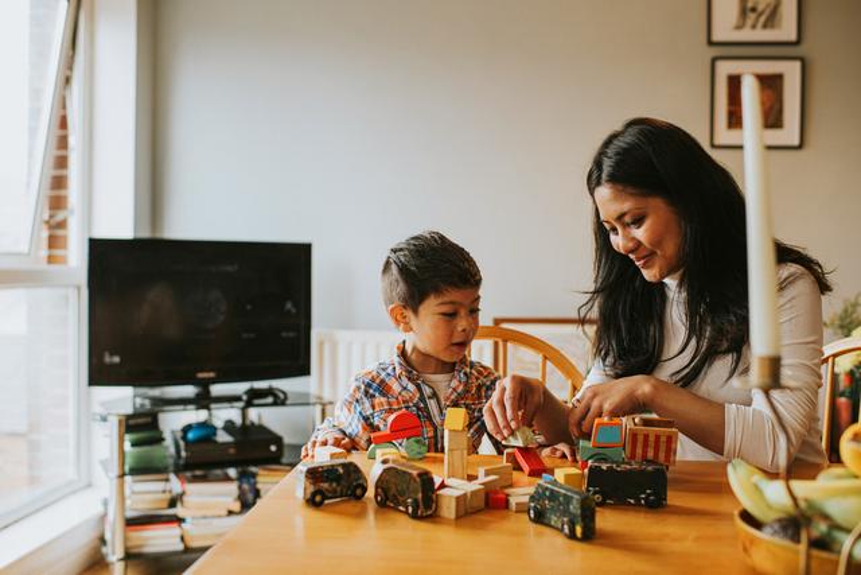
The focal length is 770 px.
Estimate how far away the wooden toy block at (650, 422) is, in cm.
106.9
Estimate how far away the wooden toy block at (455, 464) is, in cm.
105.9
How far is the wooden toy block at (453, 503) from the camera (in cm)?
91.0
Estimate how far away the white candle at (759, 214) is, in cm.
57.2
